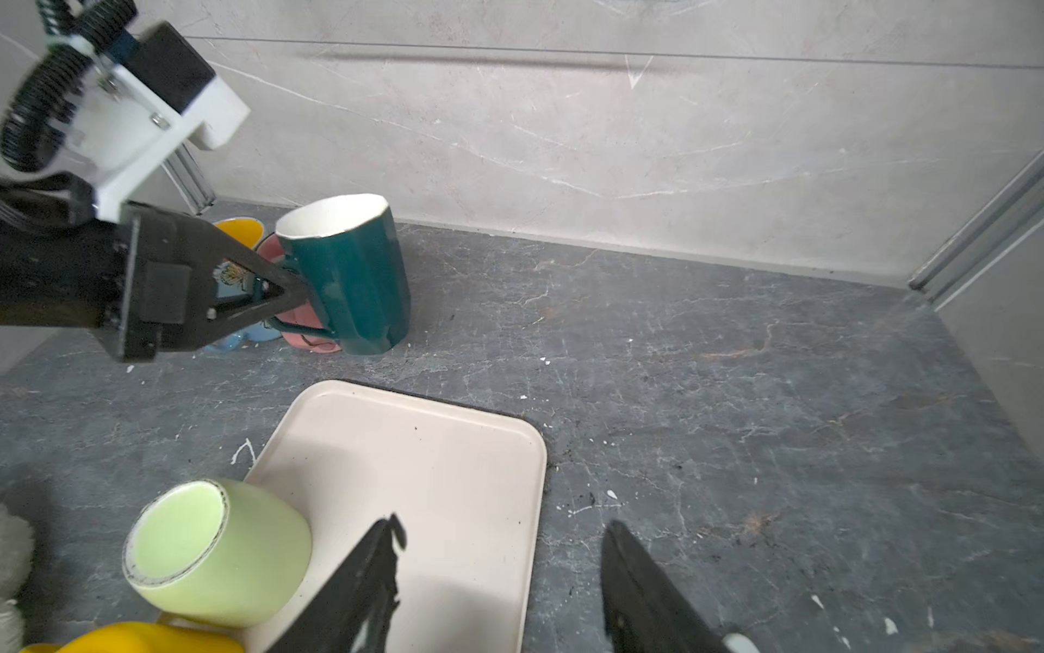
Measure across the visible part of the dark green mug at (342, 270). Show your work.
Physical size ≈ 11.6 cm
Edge pixels: (337, 342), (348, 195)
Size in pixels = √((348 - 337)² + (342 - 195)²) = 147 px
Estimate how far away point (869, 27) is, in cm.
35.8
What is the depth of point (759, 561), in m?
0.300
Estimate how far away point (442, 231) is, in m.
0.589
